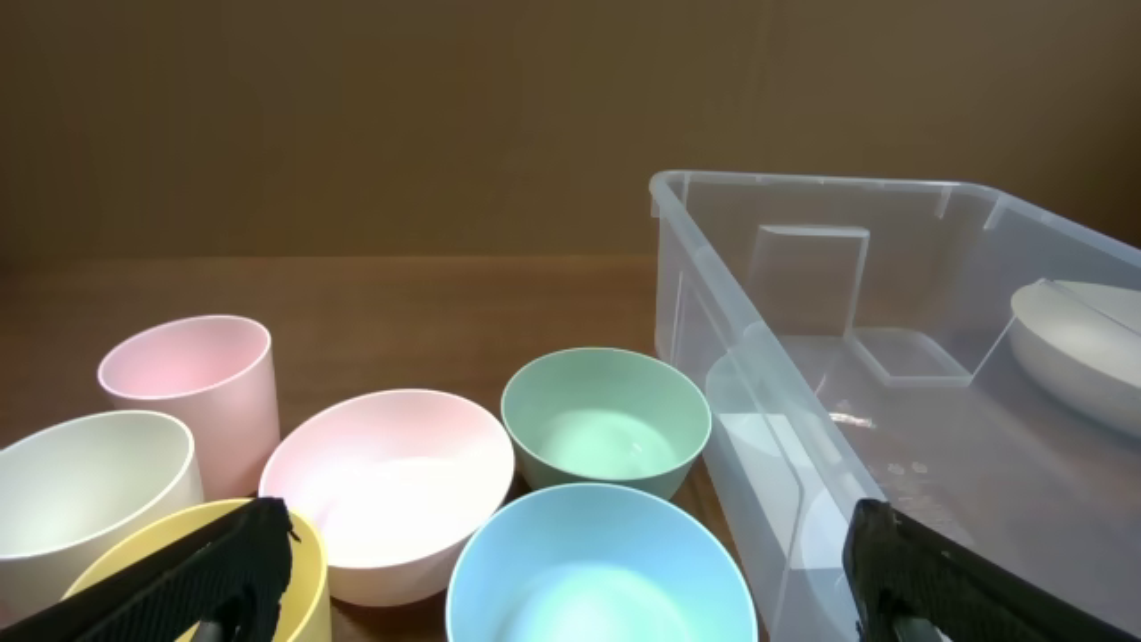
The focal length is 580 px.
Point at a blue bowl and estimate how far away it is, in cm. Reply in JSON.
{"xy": [592, 564], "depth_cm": 27.8}
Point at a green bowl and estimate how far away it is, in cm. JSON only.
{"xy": [603, 411], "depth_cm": 38.7}
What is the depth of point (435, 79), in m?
0.523
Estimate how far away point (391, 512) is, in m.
0.310
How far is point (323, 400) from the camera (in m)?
0.393
